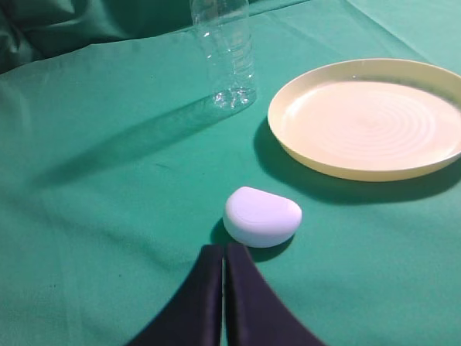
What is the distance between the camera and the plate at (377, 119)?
Its depth is about 36.6 centimeters.
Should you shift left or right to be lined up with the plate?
Pretty sure it's right.
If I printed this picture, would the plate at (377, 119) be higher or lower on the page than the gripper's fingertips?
In the picture, the plate at (377, 119) appears higher than the gripper's fingertips.
